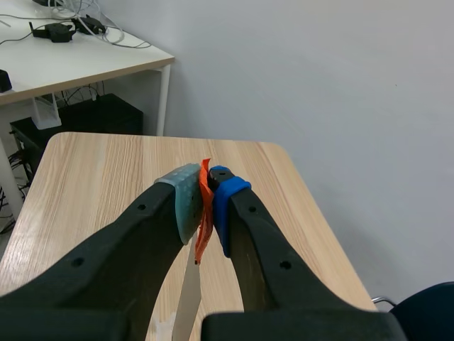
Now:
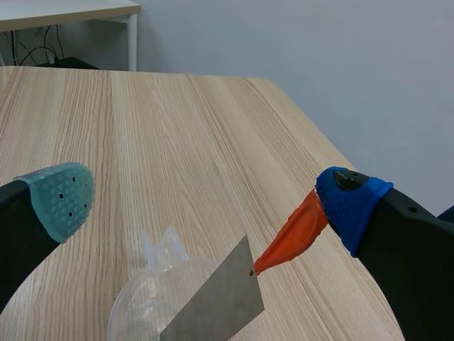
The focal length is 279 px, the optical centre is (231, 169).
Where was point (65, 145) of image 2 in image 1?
[104, 214]
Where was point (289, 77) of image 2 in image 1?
[301, 134]
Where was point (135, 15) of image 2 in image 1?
[169, 65]
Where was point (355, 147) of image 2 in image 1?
[357, 202]
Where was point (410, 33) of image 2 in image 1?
[411, 112]
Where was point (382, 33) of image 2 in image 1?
[386, 108]
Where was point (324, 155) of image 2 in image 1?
[314, 230]
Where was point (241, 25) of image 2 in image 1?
[261, 84]
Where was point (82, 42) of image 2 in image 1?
[121, 81]
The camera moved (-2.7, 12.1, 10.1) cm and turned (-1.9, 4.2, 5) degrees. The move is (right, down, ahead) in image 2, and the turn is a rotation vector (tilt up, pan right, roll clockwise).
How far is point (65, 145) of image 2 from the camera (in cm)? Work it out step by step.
In image 1: (104, 214)
Lens distortion: small
Corrected for the turn = (104, 214) rotated by (1.9, -4.2, -5) degrees = (83, 218)
Parallax in y = 218 - 145 = 73 px
Pixels from centre = 218 - 169 = 49 px
Depth = (focal length × move down - pixels from centre × move ahead) / parallax = (279 × 12.1 - 49 × 10.1) / 73 = (3375.9 - 494.9) / 73 = 2881 / 73 = 39.5 cm
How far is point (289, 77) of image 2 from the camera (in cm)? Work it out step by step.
In image 1: (301, 134)
Lens distortion: small
Corrected for the turn = (301, 134) rotated by (1.9, -4.2, -5) degrees = (276, 120)
Parallax in y = 120 - 77 = 43 px
Pixels from centre = 120 - 169 = -49 px
Depth = (focal length × move down - pixels from centre × move ahead) / parallax = (279 × 12.1 - (-49) × 10.1) / 43 = (3375.9 - (-494.9)) / 43 = 3870.8 / 43 = 90.0 cm
